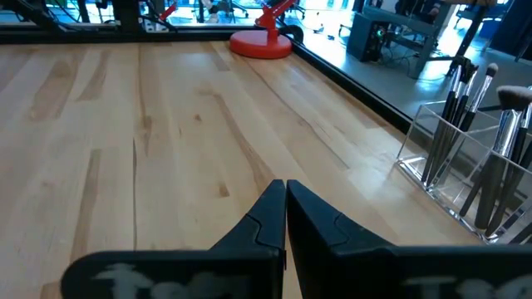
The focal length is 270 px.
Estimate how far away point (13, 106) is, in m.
0.36
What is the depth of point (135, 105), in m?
0.39
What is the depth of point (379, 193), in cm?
28.8
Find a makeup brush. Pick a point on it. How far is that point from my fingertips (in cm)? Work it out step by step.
Where the fingertips would meet: at (290, 193), depth ≈ 10.9 cm
Makeup brush: at (514, 95), depth ≈ 25.2 cm
Ahead = object depth − fingertip depth = 25.2 − 10.9 = 14.3 cm
Right of the fingertips ≈ 22.5 cm
Down from the fingertips ≈ -6.7 cm
Distance = √(ahead² + right² + down²) = √(14.3² + 22.5² + (-6.7)²) = 27.5 cm
